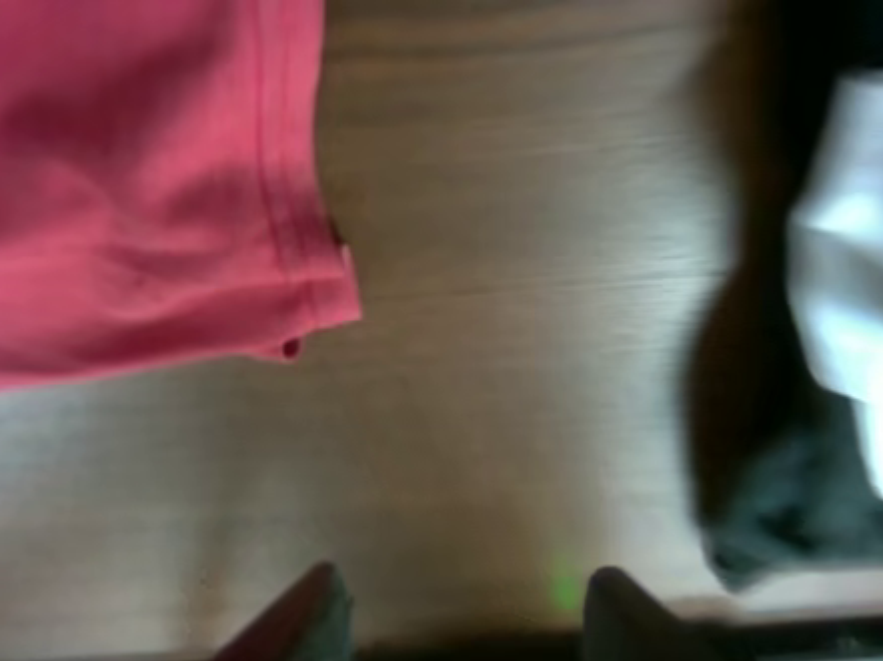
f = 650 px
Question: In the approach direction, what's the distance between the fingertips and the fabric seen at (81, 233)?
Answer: Approximately 11.8 centimetres

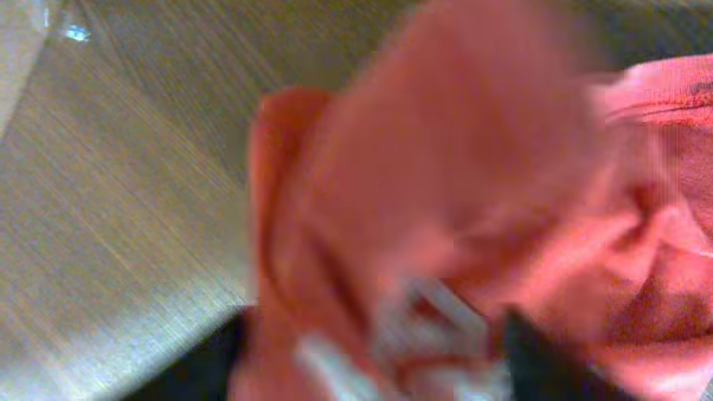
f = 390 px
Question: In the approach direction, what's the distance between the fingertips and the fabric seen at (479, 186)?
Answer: Approximately 9.0 centimetres

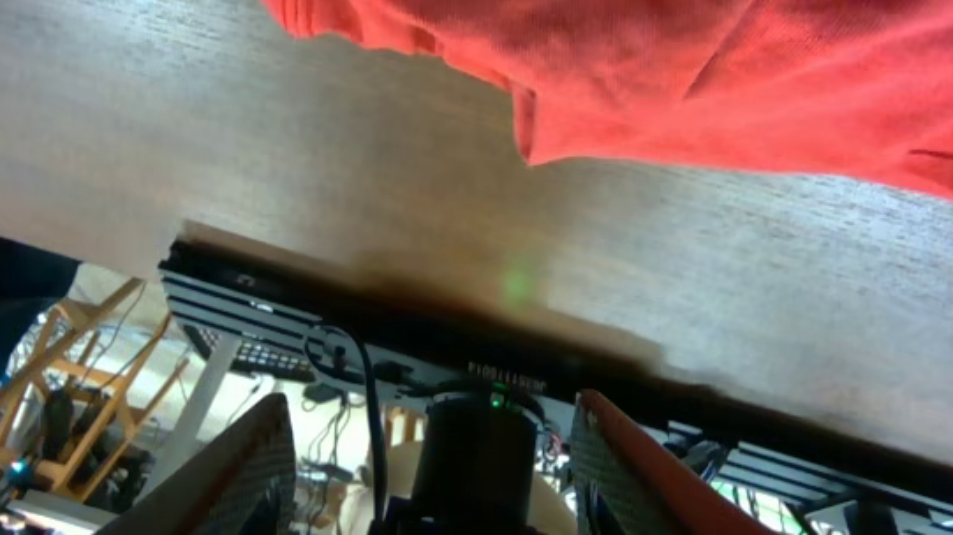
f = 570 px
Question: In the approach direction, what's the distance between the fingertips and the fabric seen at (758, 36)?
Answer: Approximately 6.2 centimetres

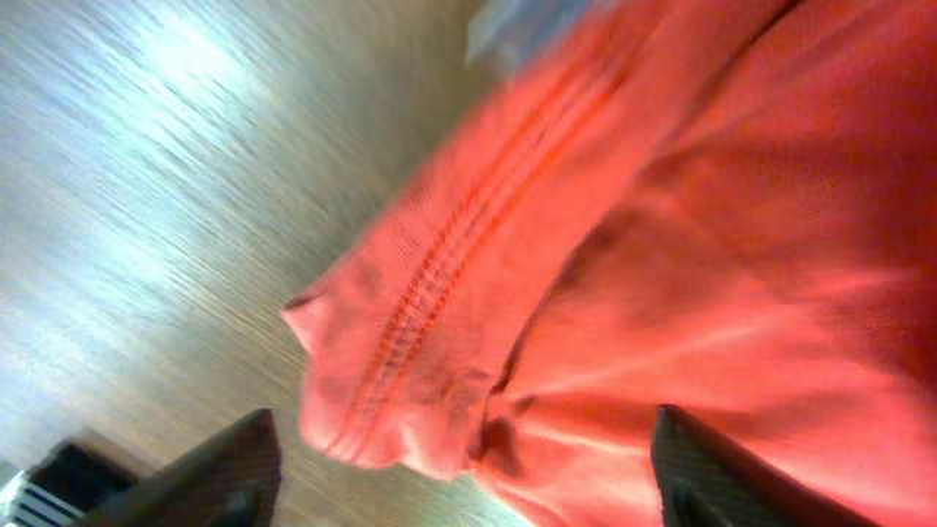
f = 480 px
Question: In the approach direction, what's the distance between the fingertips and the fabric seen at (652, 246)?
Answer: Approximately 2.9 centimetres

